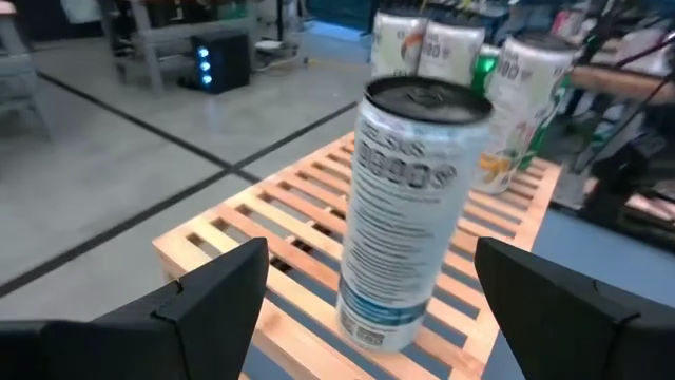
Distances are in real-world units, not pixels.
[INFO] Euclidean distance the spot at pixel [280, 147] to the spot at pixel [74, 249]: 1.27 m.
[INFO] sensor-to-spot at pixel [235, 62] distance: 3.04 m.
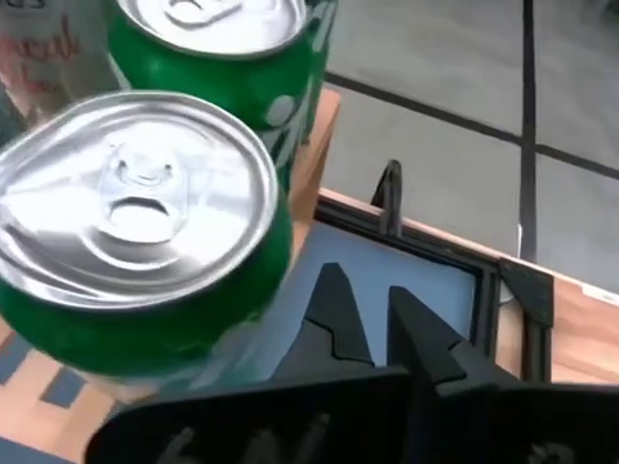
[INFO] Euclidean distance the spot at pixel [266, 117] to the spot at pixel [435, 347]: 0.09 m.
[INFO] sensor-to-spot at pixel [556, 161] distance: 1.65 m.
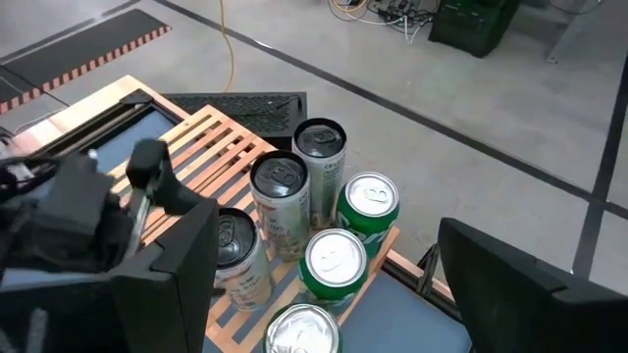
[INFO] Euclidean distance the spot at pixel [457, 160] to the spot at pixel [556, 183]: 0.50 m.
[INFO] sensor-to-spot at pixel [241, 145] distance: 0.52 m.
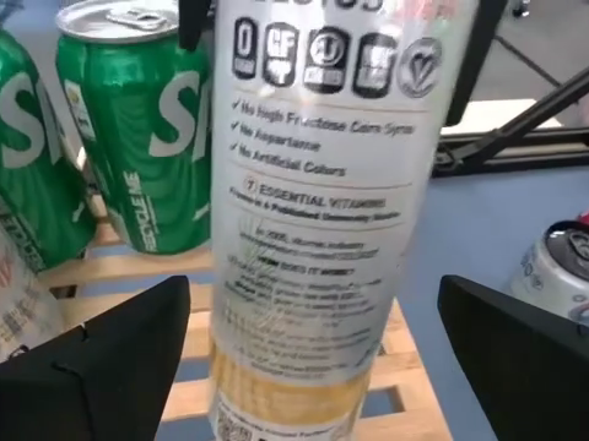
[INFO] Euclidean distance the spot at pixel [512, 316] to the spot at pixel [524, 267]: 0.24 m.
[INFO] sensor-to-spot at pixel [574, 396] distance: 0.07 m.
